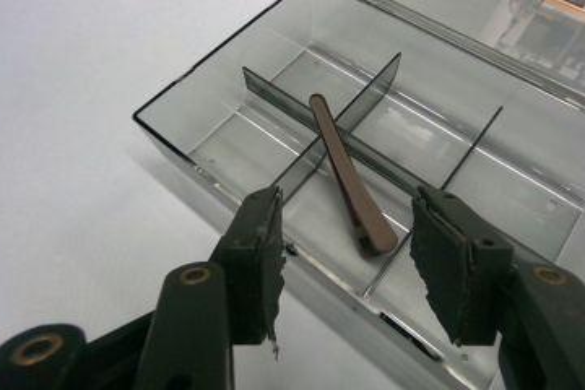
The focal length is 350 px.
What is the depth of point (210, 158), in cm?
19.0
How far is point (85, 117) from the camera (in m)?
0.206
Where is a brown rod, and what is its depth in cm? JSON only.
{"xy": [377, 236], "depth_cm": 15.1}
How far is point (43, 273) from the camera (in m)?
0.167
